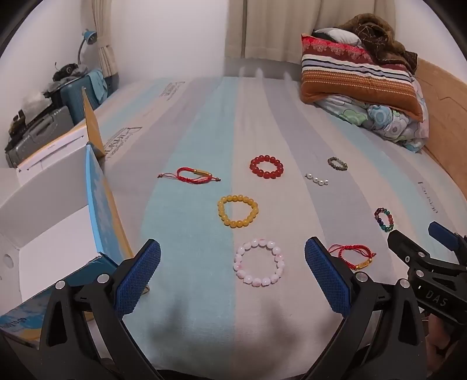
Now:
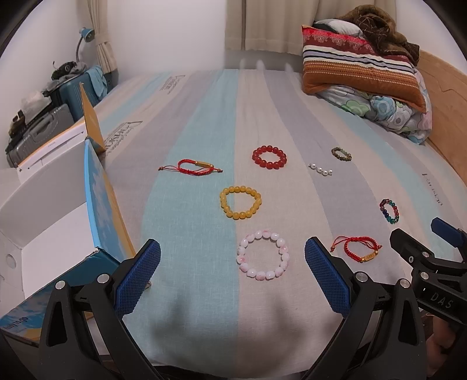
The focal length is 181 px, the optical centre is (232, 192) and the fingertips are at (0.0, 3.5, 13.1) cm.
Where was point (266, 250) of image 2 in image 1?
[262, 257]
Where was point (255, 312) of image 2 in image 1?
[251, 318]
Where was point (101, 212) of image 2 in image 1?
[102, 217]
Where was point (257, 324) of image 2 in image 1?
[253, 328]
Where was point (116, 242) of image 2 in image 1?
[116, 248]
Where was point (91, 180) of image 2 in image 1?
[92, 185]
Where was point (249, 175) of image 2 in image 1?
[246, 184]
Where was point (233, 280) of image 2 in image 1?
[230, 286]
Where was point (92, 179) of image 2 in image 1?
[93, 184]
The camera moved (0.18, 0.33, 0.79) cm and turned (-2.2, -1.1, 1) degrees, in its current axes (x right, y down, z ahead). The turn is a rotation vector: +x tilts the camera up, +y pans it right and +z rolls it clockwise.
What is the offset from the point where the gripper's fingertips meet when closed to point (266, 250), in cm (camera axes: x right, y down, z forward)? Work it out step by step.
Match in image 1: (262, 257)
Lens distortion: small
Corrected for the turn = (262, 257) rotated by (2.2, 1.1, -1) degrees = (266, 249)
Disparity in y = 249 - 250 = -1 px, too small to triangulate
Depth ~ 23.7 cm
Right of the camera ~ 4.7 cm
Down from the camera ~ 7.9 cm
Offset = (right, down, depth) - fingertips = (4.7, 7.9, 23.7) - (0.0, 3.5, 13.1) = (4.7, 4.4, 10.6) cm
Between the fingers? no
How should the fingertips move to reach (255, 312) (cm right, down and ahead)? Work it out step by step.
Match in image 1: (251, 318)
Lens distortion: too large to triangulate
Depth ~ 18.0 cm
Right of the camera ~ 2.8 cm
Down from the camera ~ 14.4 cm
Offset = (right, down, depth) - fingertips = (2.8, 14.4, 18.0) - (0.0, 3.5, 13.1) = (2.8, 10.9, 4.9) cm
Between the fingers? no
